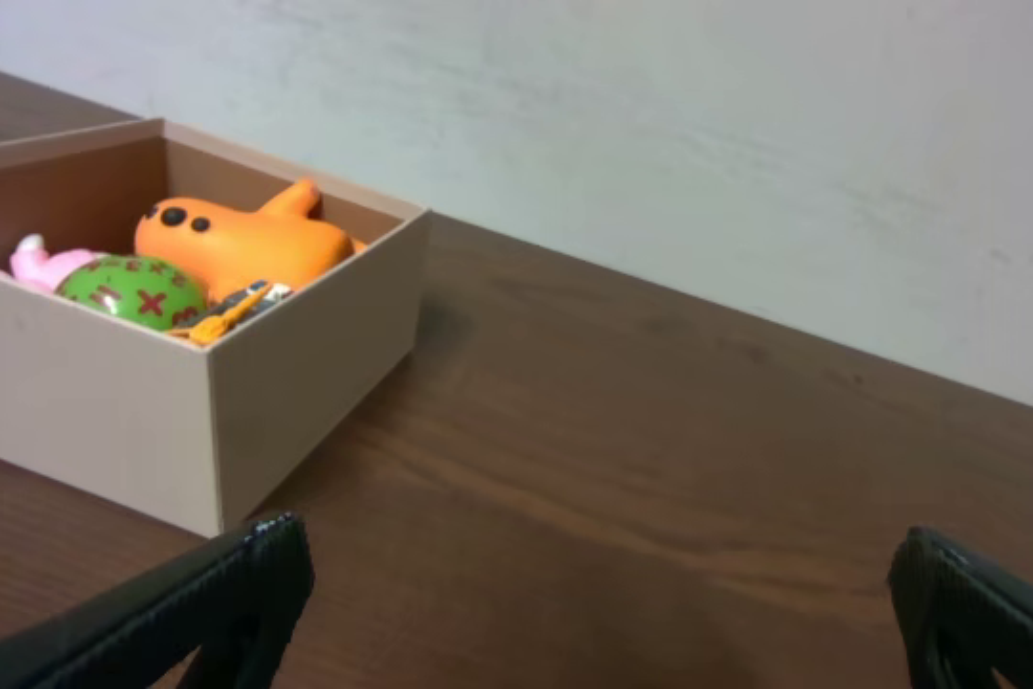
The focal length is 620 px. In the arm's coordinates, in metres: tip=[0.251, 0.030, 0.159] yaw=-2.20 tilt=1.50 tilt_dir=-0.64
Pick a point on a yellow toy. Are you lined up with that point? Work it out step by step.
Yellow toy: at (232, 247)
Where the gripper would land if lowered straight down: below the image
Offset right in the image ≈ -0.186 m
Offset up in the image ≈ 0.250 m
Image right, in the arm's axes = (cos(yaw), sin(yaw)) = (cos(-2.20), sin(-2.20)) = (-0.589, -0.808)
Image up, in the arm's axes = (-sin(yaw), cos(yaw)) = (0.808, -0.589)
Move = offset right × image right + offset up × image up = -0.186 × (-0.589, -0.808) + 0.250 × (0.808, -0.589) = (0.312, 0.003) m
Goal = tip + move = (0.251, 0.030) + (0.312, 0.003) = (0.563, 0.033) m
Length of the move = √(0.312² + 0.003²) = 0.312 m
Lined up (within 0.02 m)? 0.312 ≥ 0.02, so no
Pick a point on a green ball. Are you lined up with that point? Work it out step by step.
Green ball: at (134, 288)
Where the gripper would land if lowered straight down: below the image
Offset right in the image ≈ -0.195 m
Offset up in the image ≈ 0.185 m
Image right, in the arm's axes = (cos(yaw), sin(yaw)) = (cos(-2.20), sin(-2.20)) = (-0.589, -0.808)
Image up, in the arm's axes = (-sin(yaw), cos(yaw)) = (0.808, -0.589)
Move = offset right × image right + offset up × image up = -0.195 × (-0.589, -0.808) + 0.185 × (0.808, -0.589) = (0.264, 0.049) m
Goal = tip + move = (0.251, 0.030) + (0.264, 0.049) = (0.515, 0.079) m
Length of the move = √(0.264² + 0.049²) = 0.269 m
Lined up (within 0.02 m)? 0.269 ≥ 0.02, so no
